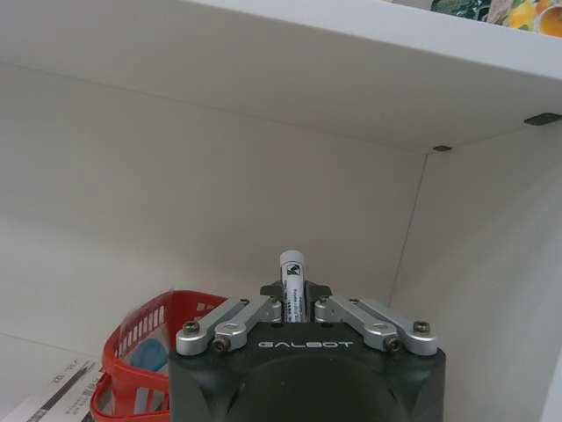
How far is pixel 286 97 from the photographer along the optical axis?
27.9cm

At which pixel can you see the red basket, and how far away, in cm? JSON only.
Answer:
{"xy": [145, 347], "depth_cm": 31.4}

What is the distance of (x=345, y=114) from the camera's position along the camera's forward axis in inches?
11.49

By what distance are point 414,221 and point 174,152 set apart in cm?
28.4

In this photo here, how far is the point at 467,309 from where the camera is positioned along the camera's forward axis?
0.24m

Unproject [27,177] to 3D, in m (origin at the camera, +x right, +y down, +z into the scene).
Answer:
(-0.298, -0.044, 0.409)

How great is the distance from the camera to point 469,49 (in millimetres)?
154

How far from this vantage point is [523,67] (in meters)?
0.15

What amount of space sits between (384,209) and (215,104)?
22.0cm

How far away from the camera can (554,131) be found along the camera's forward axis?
19.7 cm

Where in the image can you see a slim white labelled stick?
(291,268)

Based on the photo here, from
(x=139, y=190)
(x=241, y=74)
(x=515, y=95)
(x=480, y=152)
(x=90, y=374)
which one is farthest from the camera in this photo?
(x=139, y=190)

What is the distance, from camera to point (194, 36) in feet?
0.65

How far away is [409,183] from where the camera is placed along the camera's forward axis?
1.278 feet

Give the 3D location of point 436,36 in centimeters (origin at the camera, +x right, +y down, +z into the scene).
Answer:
(7.2, -8.0, 15.4)

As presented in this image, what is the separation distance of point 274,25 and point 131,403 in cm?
24.7

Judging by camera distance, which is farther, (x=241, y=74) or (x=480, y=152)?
(x=480, y=152)

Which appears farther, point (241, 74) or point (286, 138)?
point (286, 138)

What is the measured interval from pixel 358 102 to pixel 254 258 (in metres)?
0.22
